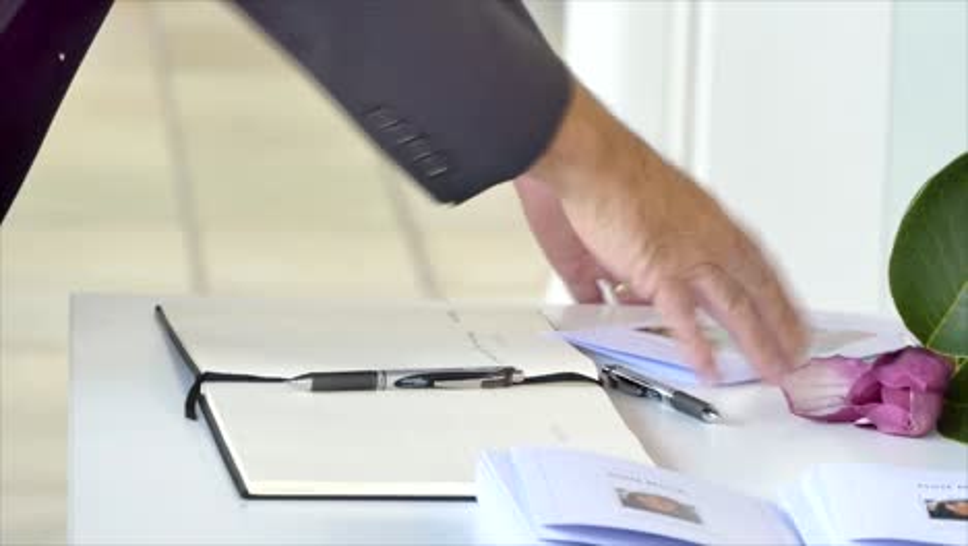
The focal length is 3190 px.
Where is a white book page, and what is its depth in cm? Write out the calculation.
Location: (367, 338)
Edge pixels: (172, 325), (594, 367)
Size in the image = sqrt((594 - 172)^2 + (367 - 325)^2) = 424 px
Physical size: about 27.5 cm
Depth = focal length * physical size / size in the image = 3190 * 27.5 / 424 = 206.9 cm
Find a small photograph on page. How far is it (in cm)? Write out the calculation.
Location: (658, 505)
Edge pixels: (615, 491), (702, 520)
Size in the image = sqrt((702 - 615)^2 + (520 - 491)^2) = 92 px
Physical size: about 4.9 cm
Depth = focal length * physical size / size in the image = 3190 * 4.9 / 92 = 169.9 cm
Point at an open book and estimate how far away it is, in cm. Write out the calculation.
Location: (383, 420)
Edge pixels: (185, 362), (619, 416)
Size in the image = sqrt((619 - 185)^2 + (416 - 362)^2) = 437 px
Physical size: about 26.2 cm
Depth = focal length * physical size / size in the image = 3190 * 26.2 / 437 = 191.3 cm
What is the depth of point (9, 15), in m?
1.911
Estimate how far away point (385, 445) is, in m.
1.829
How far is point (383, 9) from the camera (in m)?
1.731
